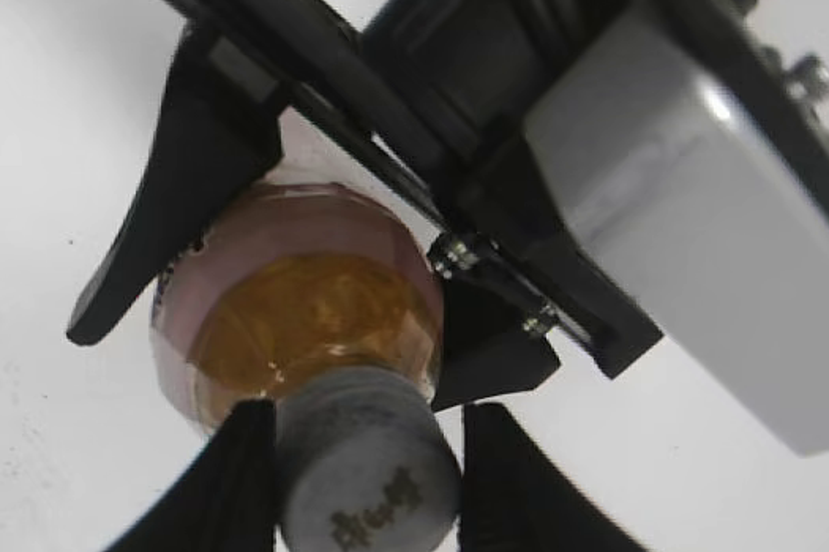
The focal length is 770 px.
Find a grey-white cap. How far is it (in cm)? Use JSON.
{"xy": [365, 499], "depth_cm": 10.6}
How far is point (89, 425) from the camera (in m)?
0.326
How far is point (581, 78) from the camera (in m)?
0.087
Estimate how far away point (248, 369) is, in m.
0.135
